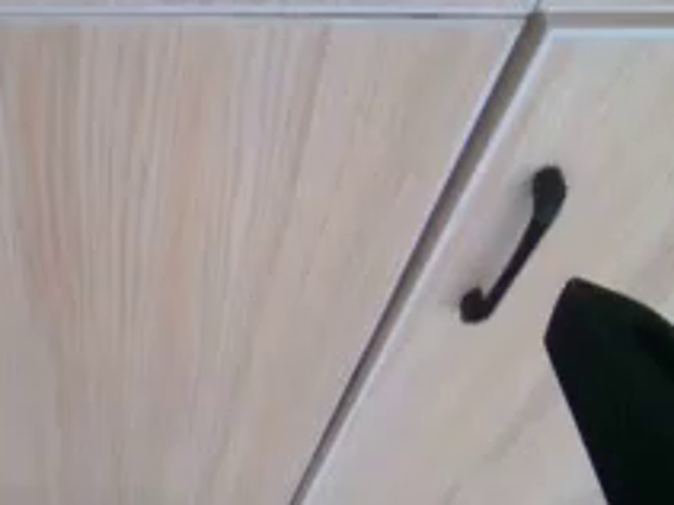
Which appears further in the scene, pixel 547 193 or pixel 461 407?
pixel 461 407

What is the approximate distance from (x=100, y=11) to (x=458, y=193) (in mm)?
212

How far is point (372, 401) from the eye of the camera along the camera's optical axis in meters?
0.771

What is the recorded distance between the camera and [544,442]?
85.2cm

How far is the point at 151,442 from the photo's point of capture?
2.670ft

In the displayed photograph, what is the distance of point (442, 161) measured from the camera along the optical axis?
54.1cm

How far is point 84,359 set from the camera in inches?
26.78

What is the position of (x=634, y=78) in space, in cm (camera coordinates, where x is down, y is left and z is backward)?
(-7.4, -12.3, -50.9)

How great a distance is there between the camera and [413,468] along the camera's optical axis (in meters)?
0.886

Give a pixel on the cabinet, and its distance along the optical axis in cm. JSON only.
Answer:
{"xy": [81, 238], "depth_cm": 55.7}

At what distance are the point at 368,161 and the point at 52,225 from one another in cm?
16.6

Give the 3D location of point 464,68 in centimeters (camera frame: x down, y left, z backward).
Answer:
(-7.8, -5.0, -48.7)

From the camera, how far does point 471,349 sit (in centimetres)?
71.3

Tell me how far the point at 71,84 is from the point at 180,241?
0.138 metres

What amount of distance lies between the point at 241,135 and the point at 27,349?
25.2cm

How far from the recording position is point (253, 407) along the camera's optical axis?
0.768m
